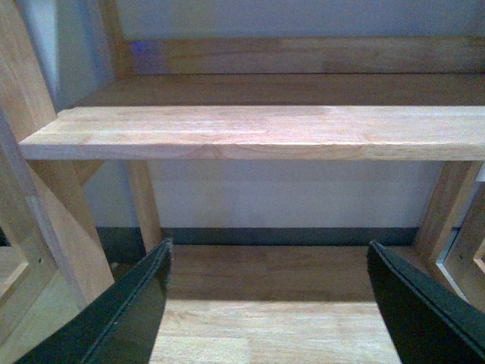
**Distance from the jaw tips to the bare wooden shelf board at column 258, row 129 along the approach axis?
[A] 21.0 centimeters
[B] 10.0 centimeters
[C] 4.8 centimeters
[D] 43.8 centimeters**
[A] 21.0 centimeters

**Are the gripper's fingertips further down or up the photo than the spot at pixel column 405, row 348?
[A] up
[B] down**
[A] up

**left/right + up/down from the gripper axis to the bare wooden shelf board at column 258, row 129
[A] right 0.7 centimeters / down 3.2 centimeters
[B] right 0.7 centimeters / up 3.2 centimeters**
[A] right 0.7 centimeters / down 3.2 centimeters

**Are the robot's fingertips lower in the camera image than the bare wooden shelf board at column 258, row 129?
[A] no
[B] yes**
[B] yes

